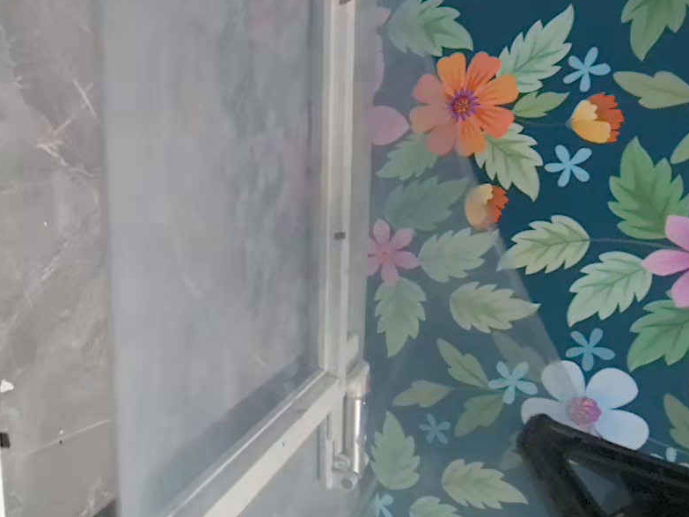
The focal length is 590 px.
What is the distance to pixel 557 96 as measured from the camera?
61.0 cm

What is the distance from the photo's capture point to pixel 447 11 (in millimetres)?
621

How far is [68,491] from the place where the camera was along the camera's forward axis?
198 millimetres

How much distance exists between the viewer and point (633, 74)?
0.59m

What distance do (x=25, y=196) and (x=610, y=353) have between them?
0.56 meters

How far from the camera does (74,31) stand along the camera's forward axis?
189 millimetres

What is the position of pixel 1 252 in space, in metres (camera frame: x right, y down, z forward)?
(-0.105, -0.002, 0.161)

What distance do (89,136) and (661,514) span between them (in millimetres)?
257

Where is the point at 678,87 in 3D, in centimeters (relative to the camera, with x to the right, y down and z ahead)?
(24.5, -12.5, 59.0)

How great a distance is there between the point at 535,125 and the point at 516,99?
0.089ft

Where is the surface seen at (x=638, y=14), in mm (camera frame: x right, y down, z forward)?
(217, -182, 589)

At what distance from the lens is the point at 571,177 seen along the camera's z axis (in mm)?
616

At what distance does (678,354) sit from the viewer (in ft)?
2.02

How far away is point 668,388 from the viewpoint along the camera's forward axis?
2.040 feet

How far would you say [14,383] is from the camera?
170 mm

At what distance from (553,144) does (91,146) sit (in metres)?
0.49

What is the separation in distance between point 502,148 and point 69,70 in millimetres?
493

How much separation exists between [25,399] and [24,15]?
0.387ft
